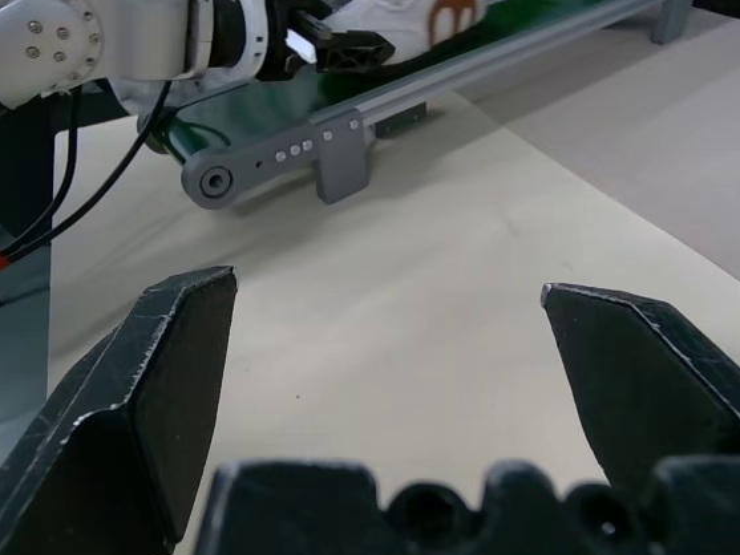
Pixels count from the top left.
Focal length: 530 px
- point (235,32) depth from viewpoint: 0.31 m
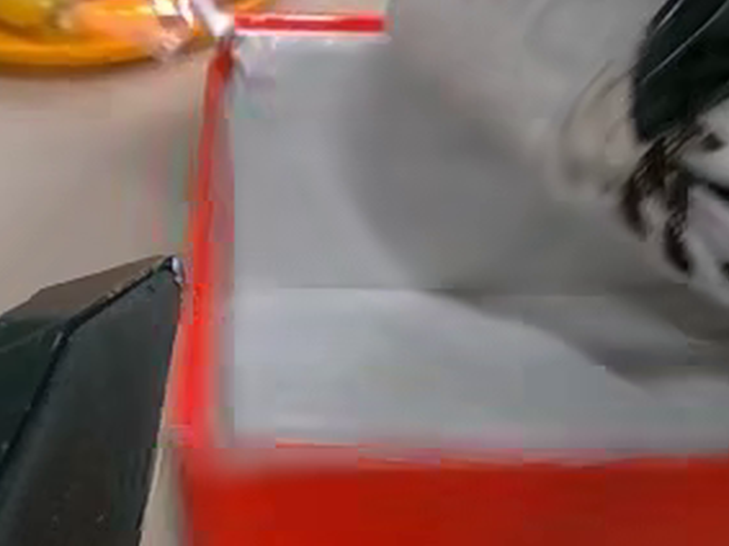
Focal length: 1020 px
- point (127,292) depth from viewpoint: 0.09 m
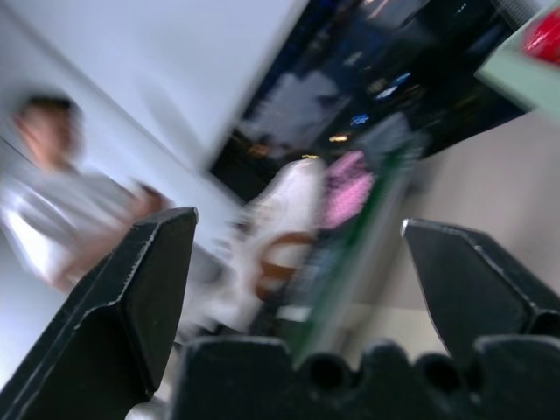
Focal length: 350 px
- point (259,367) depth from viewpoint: 0.05 m
